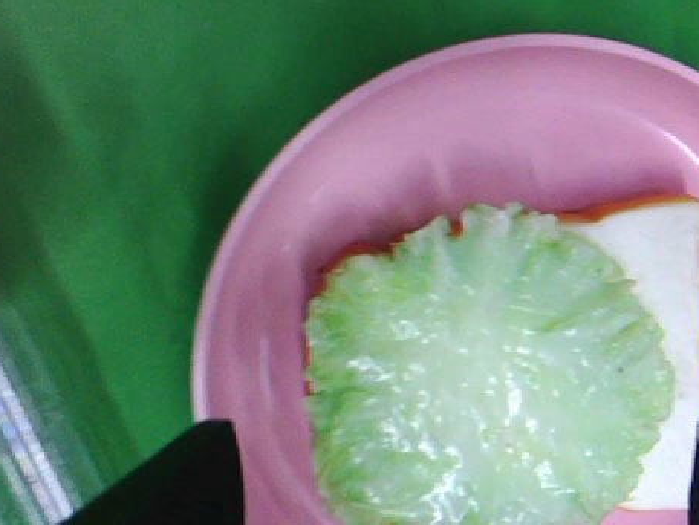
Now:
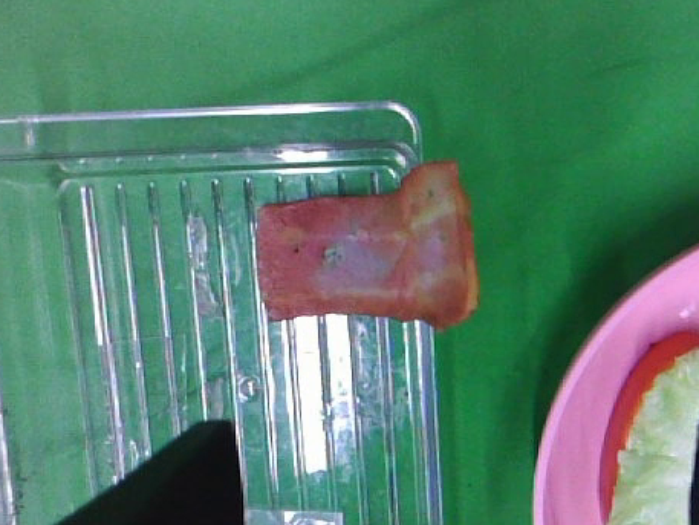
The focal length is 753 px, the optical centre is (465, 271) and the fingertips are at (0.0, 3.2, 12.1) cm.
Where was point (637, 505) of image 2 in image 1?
[343, 452]
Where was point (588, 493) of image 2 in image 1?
[303, 453]
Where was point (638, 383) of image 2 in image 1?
[305, 316]
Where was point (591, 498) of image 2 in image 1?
[307, 457]
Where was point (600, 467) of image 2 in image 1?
[306, 421]
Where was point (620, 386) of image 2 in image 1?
[299, 326]
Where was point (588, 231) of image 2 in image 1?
[200, 157]
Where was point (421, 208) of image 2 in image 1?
out of view
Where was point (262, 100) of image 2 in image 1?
out of view
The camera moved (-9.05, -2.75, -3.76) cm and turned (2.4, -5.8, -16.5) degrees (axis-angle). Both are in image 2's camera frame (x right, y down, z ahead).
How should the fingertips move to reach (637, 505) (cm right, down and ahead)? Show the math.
Match in image 1: (343, 452)
Lens distortion: small
With the camera's turn undone = (343, 452) rotated by (-2.4, 5.8, 16.5) degrees = (368, 451)
Parallax in x = 368 − 637 = -269 px
Pixels from centre = 368 − 465 = -97 px
Depth = (focal length × move right − pixels from centre × move ahead) ÷ parallax = (753 × (-9.05) − (-97) × (-3.76)) ÷ (-269) = (-6814.65 − 364.72) ÷ (-269) = -7179.37 ÷ (-269) = 26.7 cm
Right of the camera = (x − centre x) × depth ÷ focal length = (637 − 465) × 26.7 ÷ 753 = 6.1 cm
Down from the camera = (y − centre y) × depth ÷ focal length = (505 − 271) × 26.7 ÷ 753 = 8.3 cm
From the fingertips = (right, down, depth) − fingertips = (6.1, 8.3, 26.7) − (0.0, 3.2, 12.1) = (6.1, 5.1, 14.6) cm
Would the fingertips close on that exact spot? no
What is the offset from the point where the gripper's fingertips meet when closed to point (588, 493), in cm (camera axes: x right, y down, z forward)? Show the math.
Match in image 1: (303, 453)
Lens distortion: small
With the camera's turn undone = (303, 453) rotated by (-2.4, 5.8, 16.5) degrees = (330, 440)
Parallax in x = 330 − 588 = -258 px
Pixels from centre = 330 − 465 = -135 px
Depth = (focal length × move right − pixels from centre × move ahead) ÷ parallax = (753 × (-9.05) − (-135) × (-3.76)) ÷ (-258) = (-6814.65 − 507.6) ÷ (-258) = -7322.25 ÷ (-258) = 28.4 cm
Right of the camera = (x − centre x) × depth ÷ focal length = (588 − 465) × 28.4 ÷ 753 = 4.6 cm
Down from the camera = (y − centre y) × depth ÷ focal length = (493 − 271) × 28.4 ÷ 753 = 8.4 cm
From the fingertips = (right, down, depth) − fingertips = (4.6, 8.4, 28.4) − (0.0, 3.2, 12.1) = (4.6, 5.2, 16.3) cm
Would the fingertips close on that exact spot? no
